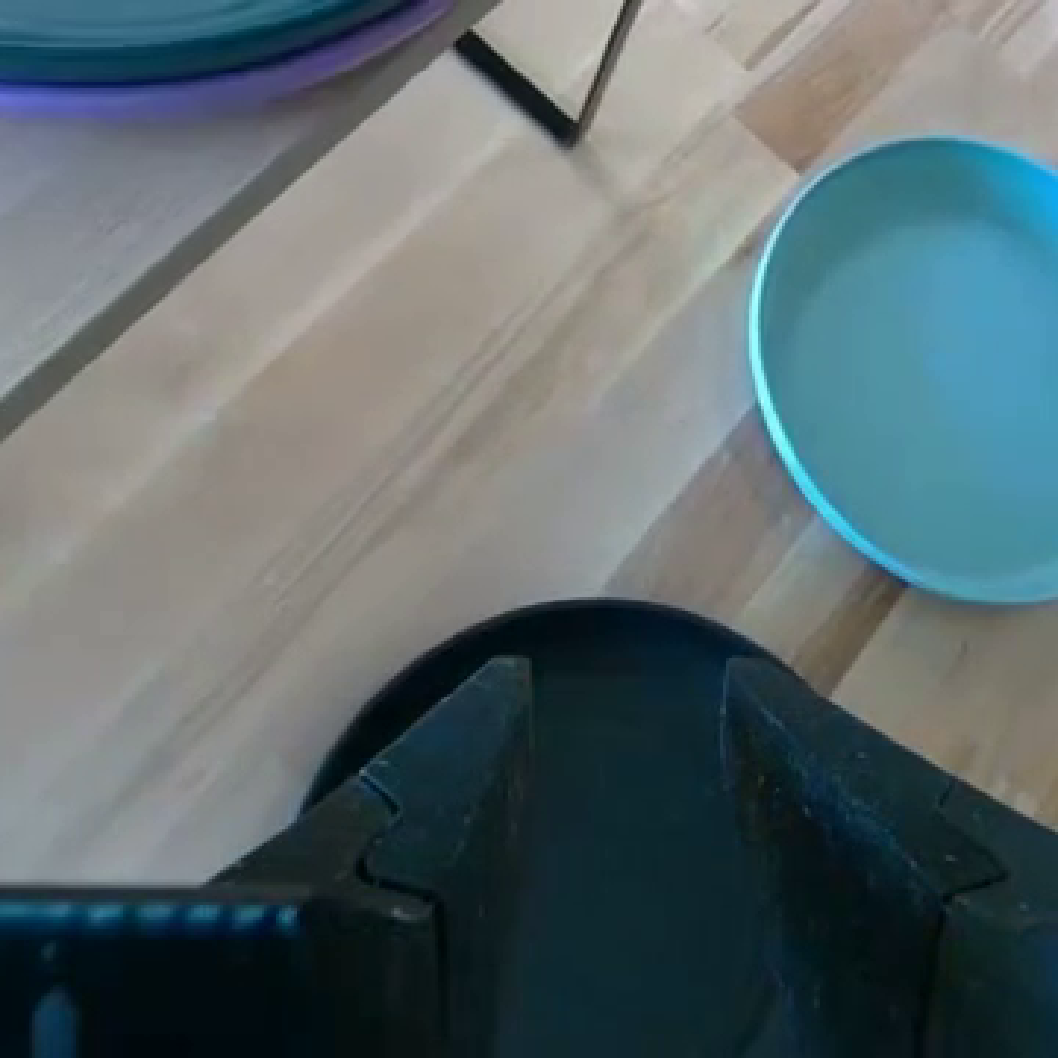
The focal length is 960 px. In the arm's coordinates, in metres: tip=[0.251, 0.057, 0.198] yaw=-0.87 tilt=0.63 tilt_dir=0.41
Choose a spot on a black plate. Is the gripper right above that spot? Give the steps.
Black plate: at (636, 983)
Going straight down, the gripper lands at: (457, 754)
Offset right in the image ~ 0.058 m
Offset up in the image ~ -0.072 m
Image right, in the arm's axes = (cos(yaw), sin(yaw)) = (cos(-0.87), sin(-0.87)) = (0.645, -0.764)
Image up, in the arm's axes = (-sin(yaw), cos(yaw)) = (0.764, 0.645)
Move = offset right * image right + offset up * image up = 0.058 * (0.645, -0.764) + (-0.072) * (0.764, 0.645) = (-0.018, -0.091) m
New position = tip + move = (0.251, 0.057) + (-0.018, -0.091) = (0.233, -0.034) m
Length of the move = sqrt((-0.018)**2 + (-0.091)**2) = 0.093 m
Lined up (within 0.02 m)? 0.093 >= 0.02, so no
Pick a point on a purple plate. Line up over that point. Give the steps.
Purple plate: at (248, 86)
Going straight down, the gripper lands at: (457, 754)
Offset right in the image ~ -0.054 m
Offset up in the image ~ 0.102 m
Image right, in the arm's axes = (cos(yaw), sin(yaw)) = (cos(-0.87), sin(-0.87)) = (0.645, -0.764)
Image up, in the arm's axes = (-sin(yaw), cos(yaw)) = (0.764, 0.645)
Move = offset right * image right + offset up * image up = -0.054 * (0.645, -0.764) + 0.102 * (0.764, 0.645) = (0.043, 0.107) m
New position = tip + move = (0.251, 0.057) + (0.043, 0.107) = (0.294, 0.164) m
Length of the move = sqrt(0.043**2 + 0.107**2) = 0.115 m
Lined up to begin with (within 0.02 m)? 0.115 >= 0.02, so no
